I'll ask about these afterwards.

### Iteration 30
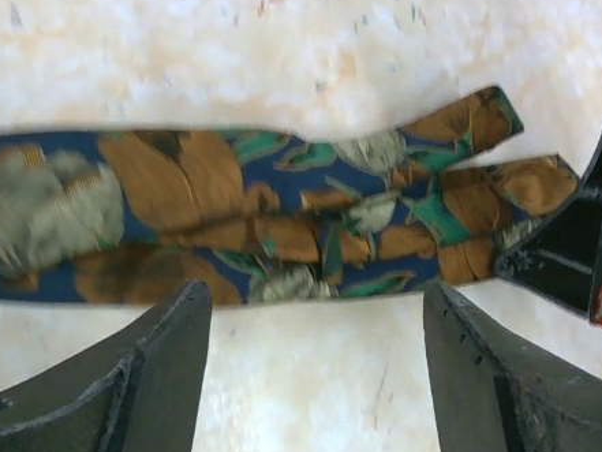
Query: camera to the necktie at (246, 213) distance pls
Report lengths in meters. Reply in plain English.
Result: The z-distance from the camera to the necktie at (246, 213) is 0.280 meters.

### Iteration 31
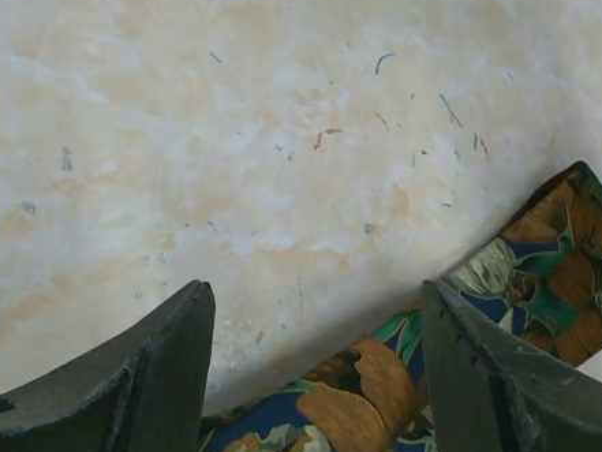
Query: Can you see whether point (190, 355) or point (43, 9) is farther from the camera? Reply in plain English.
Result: Measured from the camera, the farther of point (190, 355) and point (43, 9) is point (43, 9).

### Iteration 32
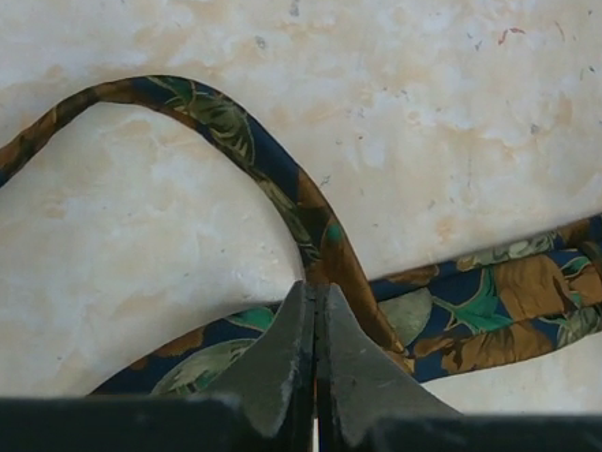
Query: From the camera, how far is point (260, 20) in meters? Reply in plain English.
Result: The scene depth at point (260, 20) is 0.261 meters.
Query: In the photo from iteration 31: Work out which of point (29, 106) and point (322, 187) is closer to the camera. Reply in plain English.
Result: Depth-wise, of point (29, 106) and point (322, 187), the nearer is point (29, 106).

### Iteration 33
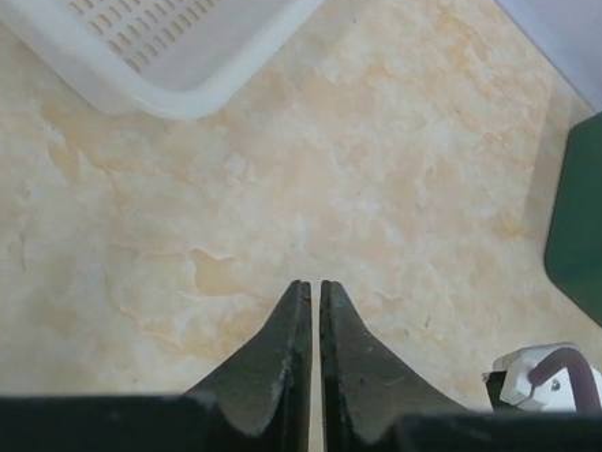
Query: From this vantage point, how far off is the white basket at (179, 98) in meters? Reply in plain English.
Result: The white basket at (179, 98) sits 0.276 meters from the camera.
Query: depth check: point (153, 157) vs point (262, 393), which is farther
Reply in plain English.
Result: Of point (153, 157) and point (262, 393), the one with the larger depth is point (153, 157).
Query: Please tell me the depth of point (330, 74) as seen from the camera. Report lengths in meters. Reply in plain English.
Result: Seen from the camera, point (330, 74) lies at a depth of 0.481 meters.
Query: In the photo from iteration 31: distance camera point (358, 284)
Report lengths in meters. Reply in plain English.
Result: Measured from the camera, point (358, 284) is 0.308 meters away.
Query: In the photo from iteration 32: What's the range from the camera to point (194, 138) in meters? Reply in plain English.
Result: From the lens, point (194, 138) is about 0.247 meters away.

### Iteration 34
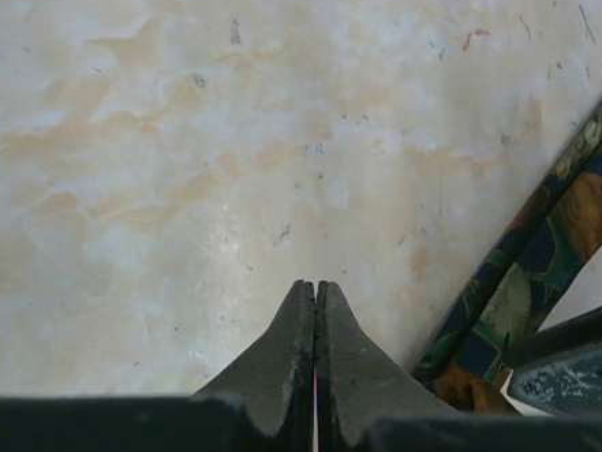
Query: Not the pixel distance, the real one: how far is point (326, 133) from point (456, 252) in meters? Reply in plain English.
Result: A string stretched from point (326, 133) to point (456, 252) would measure 0.091 meters.
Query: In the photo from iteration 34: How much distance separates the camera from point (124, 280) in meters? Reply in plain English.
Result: Along the camera's viewing axis, point (124, 280) is 0.210 meters out.
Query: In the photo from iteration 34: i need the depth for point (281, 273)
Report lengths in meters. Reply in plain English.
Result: From the lens, point (281, 273) is about 0.241 meters away.
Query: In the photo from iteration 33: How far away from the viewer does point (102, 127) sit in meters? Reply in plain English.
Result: Looking through the camera, point (102, 127) is about 0.363 meters away.
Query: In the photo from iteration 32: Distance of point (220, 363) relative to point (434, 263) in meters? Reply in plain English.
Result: Measured in 3D, the distance from point (434, 263) to point (220, 363) is 0.119 meters.
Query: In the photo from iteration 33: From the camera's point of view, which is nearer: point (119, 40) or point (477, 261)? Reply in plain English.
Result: Looking at point (119, 40) and point (477, 261), the camera sits closer to point (119, 40).
